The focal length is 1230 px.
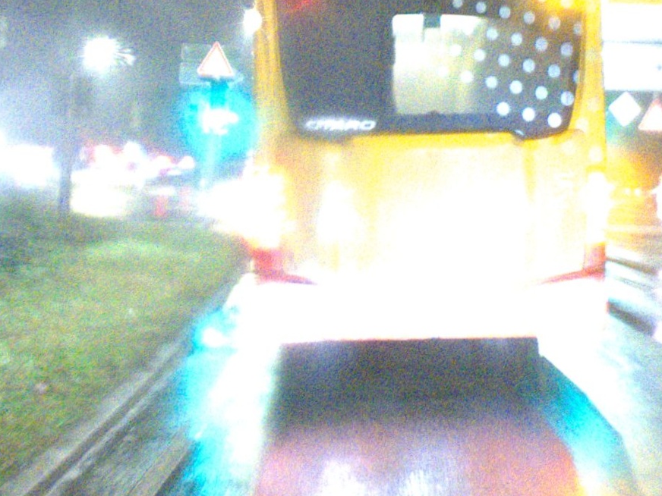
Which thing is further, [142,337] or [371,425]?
[142,337]

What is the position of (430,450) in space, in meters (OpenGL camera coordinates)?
(0.65, -1.25, -8.06)

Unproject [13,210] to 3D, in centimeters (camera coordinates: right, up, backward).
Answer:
(-351, 41, -1388)

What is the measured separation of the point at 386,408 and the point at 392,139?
1.68 metres

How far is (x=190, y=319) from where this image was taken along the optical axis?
1187 cm

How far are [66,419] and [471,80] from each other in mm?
3244

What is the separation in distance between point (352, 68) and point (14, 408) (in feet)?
9.53

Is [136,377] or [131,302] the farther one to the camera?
[131,302]

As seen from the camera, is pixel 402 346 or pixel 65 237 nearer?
pixel 402 346

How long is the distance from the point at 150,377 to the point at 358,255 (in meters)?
1.88

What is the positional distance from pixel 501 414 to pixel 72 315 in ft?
16.0

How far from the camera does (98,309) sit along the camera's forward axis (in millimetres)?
11635

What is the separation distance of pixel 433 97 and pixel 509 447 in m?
2.25

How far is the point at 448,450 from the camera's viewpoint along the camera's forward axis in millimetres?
8111

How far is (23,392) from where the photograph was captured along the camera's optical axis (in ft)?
26.0

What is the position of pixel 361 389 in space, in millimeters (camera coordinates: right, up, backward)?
(217, -942, -8643)

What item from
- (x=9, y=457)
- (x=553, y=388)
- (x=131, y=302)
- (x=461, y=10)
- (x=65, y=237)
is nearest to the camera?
(x=9, y=457)

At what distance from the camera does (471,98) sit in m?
8.04

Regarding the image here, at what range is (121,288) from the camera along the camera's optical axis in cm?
1363

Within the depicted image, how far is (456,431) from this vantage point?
792cm

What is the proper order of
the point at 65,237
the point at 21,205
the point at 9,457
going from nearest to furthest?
1. the point at 9,457
2. the point at 21,205
3. the point at 65,237

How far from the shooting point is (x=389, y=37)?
802cm

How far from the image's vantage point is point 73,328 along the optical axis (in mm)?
10474
